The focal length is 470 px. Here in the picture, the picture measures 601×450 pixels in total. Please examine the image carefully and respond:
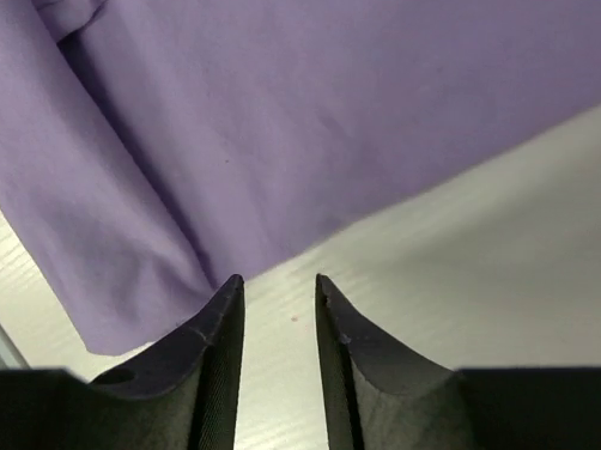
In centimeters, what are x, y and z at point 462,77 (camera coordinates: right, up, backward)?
(4.9, 4.4, -14.1)

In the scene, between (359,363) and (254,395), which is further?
(254,395)

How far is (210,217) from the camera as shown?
0.185 meters

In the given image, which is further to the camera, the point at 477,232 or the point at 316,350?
the point at 316,350

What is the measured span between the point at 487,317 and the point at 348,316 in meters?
0.074

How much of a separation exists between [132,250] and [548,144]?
0.150 metres

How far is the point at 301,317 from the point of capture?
18.6 cm

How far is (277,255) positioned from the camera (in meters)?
0.181

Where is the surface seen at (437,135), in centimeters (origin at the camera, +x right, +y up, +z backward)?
(4.3, 2.8, -15.0)

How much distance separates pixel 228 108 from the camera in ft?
0.550

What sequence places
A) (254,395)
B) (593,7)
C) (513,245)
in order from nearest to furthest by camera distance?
(593,7) → (513,245) → (254,395)

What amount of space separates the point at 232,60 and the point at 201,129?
0.093ft

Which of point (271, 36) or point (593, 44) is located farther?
point (271, 36)

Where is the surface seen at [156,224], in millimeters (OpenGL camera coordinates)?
(-55, 0, -177)

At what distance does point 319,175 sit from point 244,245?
1.67 inches

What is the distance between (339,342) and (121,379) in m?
0.042

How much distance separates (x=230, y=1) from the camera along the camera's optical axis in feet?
0.508

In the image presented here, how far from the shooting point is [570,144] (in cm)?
13.9

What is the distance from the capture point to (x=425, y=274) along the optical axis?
16.5 cm

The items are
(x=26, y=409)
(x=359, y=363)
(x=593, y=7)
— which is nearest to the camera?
(x=26, y=409)

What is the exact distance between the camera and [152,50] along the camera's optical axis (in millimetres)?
169

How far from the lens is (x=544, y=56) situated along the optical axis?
0.440ft

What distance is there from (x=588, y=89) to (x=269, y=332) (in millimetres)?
138
